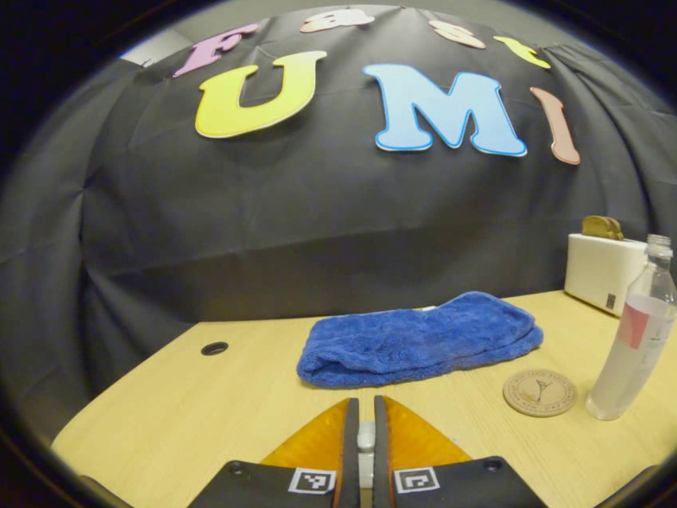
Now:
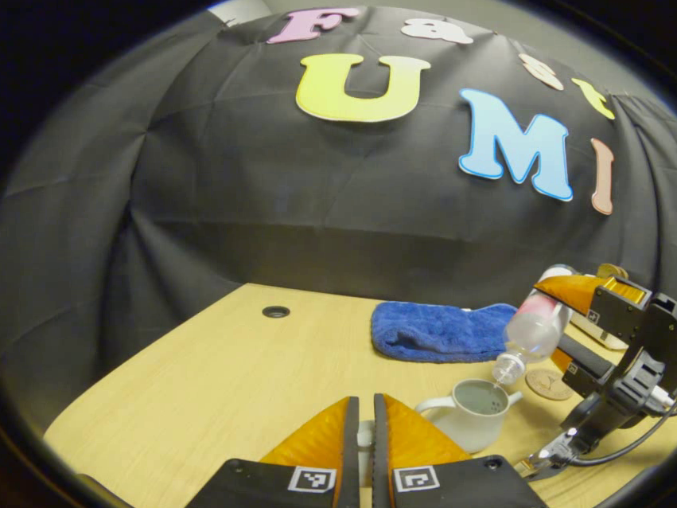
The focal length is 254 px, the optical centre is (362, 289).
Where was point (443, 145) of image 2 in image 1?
[356, 129]
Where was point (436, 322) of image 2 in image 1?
[376, 333]
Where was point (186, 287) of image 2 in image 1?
[147, 335]
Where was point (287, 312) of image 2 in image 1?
[226, 347]
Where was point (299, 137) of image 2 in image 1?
[205, 163]
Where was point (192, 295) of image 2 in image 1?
[153, 341]
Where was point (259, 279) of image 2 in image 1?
[209, 316]
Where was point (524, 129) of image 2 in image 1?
[447, 90]
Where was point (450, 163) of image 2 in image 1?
[367, 146]
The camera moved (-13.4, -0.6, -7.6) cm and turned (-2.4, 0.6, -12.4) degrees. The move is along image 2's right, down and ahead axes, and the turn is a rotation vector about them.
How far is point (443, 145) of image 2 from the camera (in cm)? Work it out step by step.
In image 1: (356, 129)
Lens distortion: too large to triangulate
Depth ≈ 50.2 cm
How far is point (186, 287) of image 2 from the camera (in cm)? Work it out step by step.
In image 1: (147, 335)
Lens distortion: too large to triangulate
Depth ≈ 59.3 cm
